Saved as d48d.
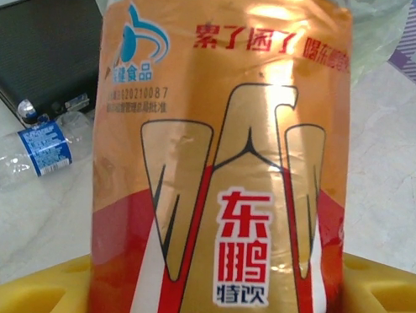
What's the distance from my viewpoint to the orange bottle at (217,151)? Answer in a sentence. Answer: Looking through the camera, the orange bottle at (217,151) is about 59 millimeters away.
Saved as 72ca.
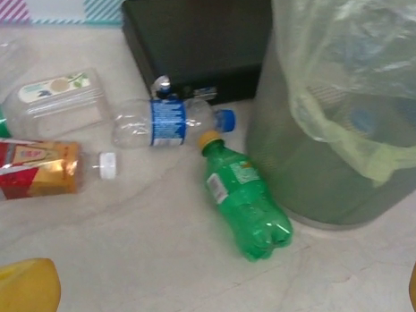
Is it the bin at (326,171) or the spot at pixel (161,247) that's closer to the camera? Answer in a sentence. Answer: Of the bin at (326,171) and the spot at pixel (161,247), the camera is closer to the bin at (326,171).
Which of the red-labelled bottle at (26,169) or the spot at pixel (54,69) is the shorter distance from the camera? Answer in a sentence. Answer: Of the red-labelled bottle at (26,169) and the spot at pixel (54,69), the one in front from the camera's view is the red-labelled bottle at (26,169).
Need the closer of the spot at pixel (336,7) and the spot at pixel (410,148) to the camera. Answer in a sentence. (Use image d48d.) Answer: Between the spot at pixel (336,7) and the spot at pixel (410,148), the one more in the foreground is the spot at pixel (336,7).
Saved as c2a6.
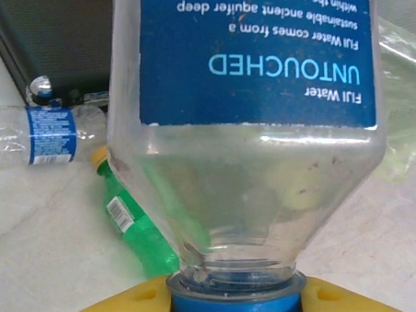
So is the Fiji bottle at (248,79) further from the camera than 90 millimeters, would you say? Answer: no
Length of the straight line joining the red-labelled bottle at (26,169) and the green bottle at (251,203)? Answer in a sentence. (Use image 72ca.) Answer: As the crow flies, the red-labelled bottle at (26,169) to the green bottle at (251,203) is 227 millimeters.
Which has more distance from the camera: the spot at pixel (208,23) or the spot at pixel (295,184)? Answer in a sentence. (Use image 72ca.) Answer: Of the two, the spot at pixel (295,184) and the spot at pixel (208,23), the farther is the spot at pixel (208,23).
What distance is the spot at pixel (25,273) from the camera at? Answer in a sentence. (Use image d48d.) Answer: Relative to the camera, the spot at pixel (25,273) sits at a depth of 347 millimeters.
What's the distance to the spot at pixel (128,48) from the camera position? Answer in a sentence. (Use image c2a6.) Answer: Measured from the camera, the spot at pixel (128,48) is 64 millimeters away.
